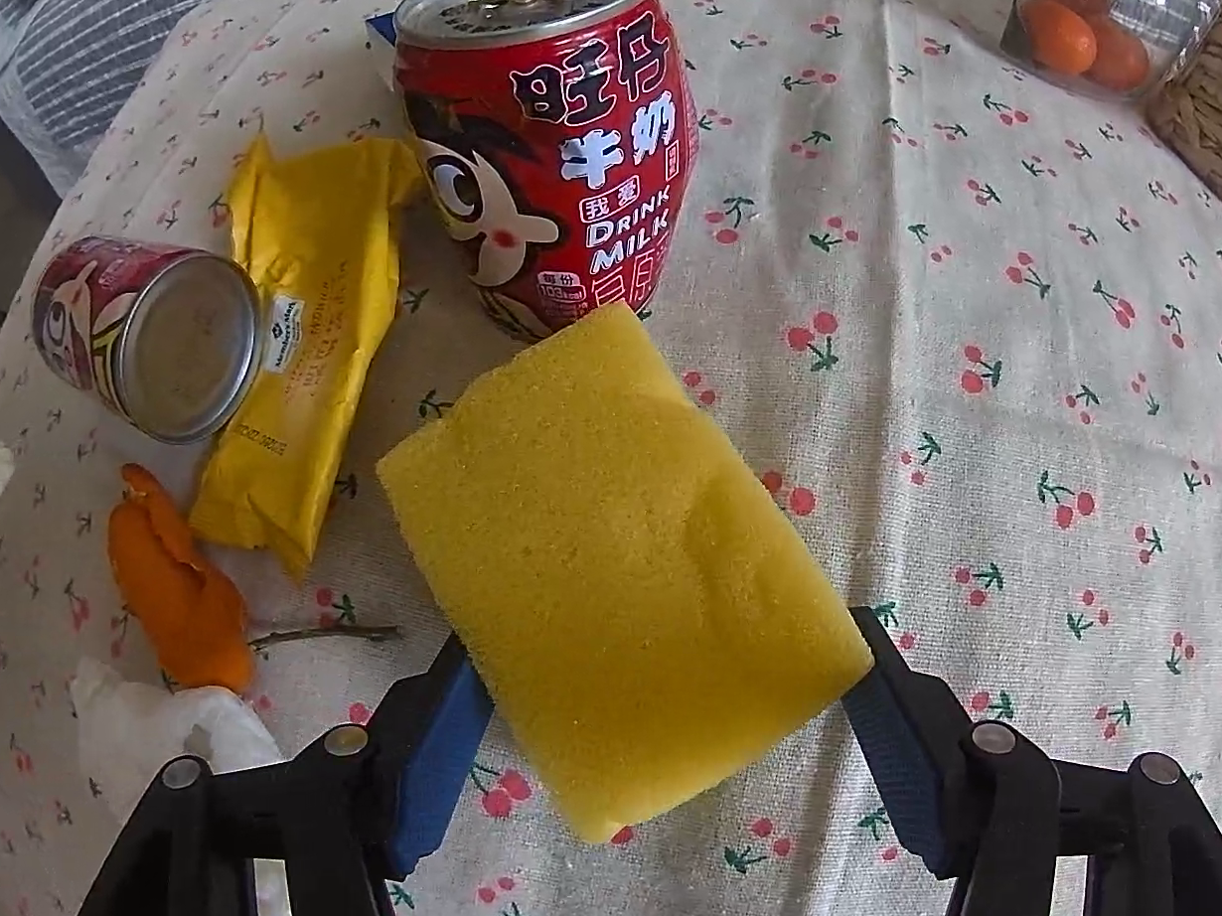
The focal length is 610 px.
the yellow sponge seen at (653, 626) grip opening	2 inches
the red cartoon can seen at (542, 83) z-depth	3 inches
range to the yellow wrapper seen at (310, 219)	6 inches
